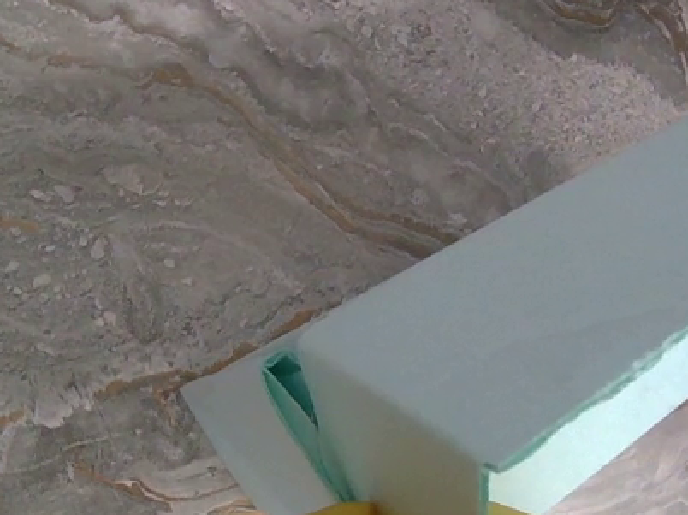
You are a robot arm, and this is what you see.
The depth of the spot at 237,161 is 20.3 cm.
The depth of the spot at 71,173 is 18.7 cm.
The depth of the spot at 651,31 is 27.2 cm.
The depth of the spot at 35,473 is 17.0 cm.
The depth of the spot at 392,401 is 8.1 cm.
